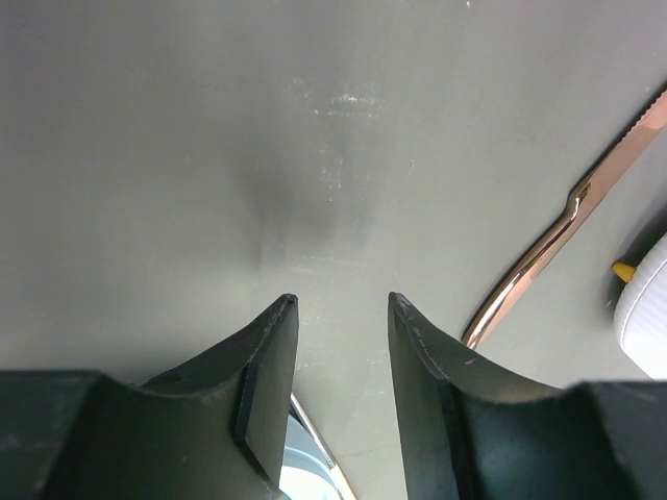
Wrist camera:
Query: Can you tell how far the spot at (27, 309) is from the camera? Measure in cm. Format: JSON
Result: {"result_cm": 13.5}
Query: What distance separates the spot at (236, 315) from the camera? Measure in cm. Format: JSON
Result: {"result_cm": 16.9}
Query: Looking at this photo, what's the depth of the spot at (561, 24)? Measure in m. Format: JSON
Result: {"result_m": 0.149}
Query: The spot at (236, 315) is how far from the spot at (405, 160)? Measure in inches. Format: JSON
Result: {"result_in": 3.7}
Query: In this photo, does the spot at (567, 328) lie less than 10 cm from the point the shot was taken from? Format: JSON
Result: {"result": false}
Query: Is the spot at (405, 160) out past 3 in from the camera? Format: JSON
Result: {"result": true}
